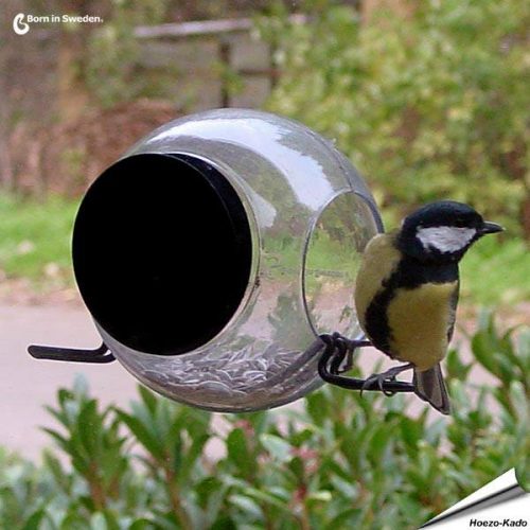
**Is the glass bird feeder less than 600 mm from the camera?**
no

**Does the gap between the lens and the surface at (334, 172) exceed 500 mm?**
yes

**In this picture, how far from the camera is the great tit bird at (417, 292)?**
approximately 808 mm

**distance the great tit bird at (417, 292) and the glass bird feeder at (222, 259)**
approximately 106 mm

